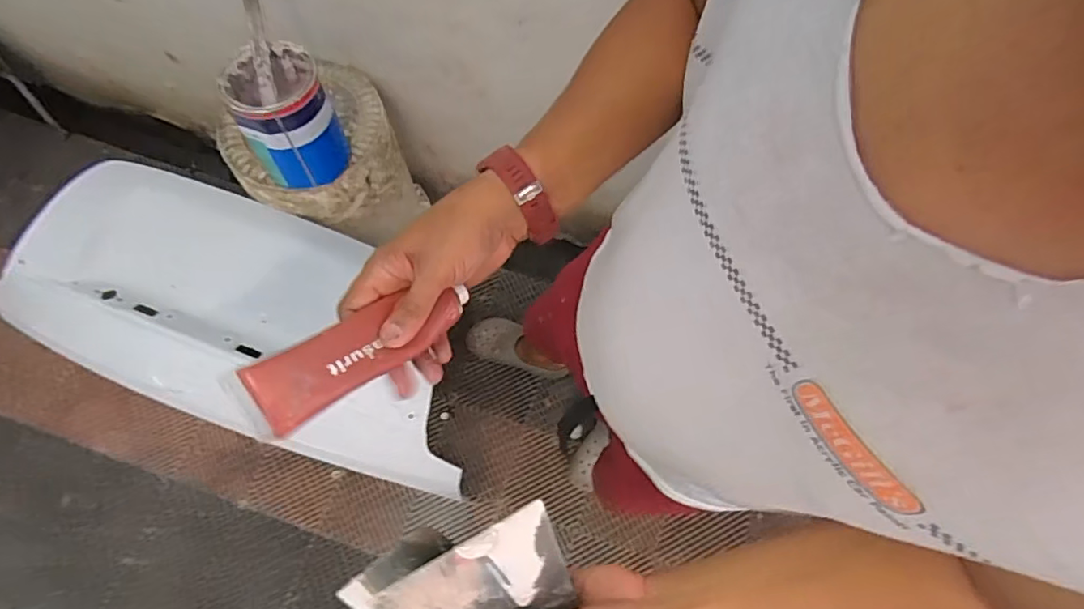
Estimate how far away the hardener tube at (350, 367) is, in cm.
39.5
